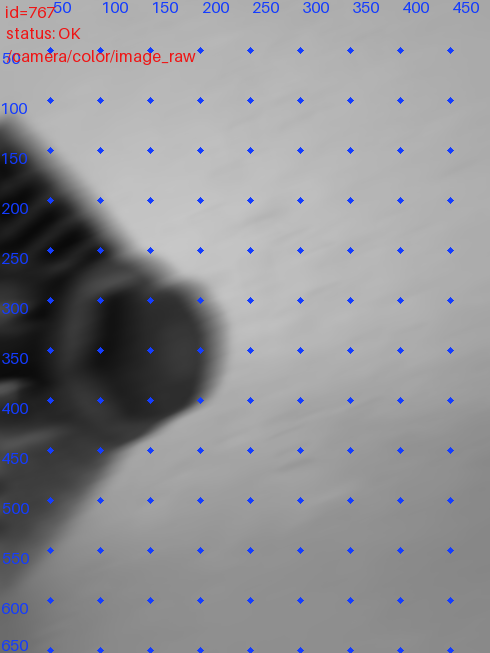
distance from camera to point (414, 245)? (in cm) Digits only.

26.9

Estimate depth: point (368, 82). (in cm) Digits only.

25.7

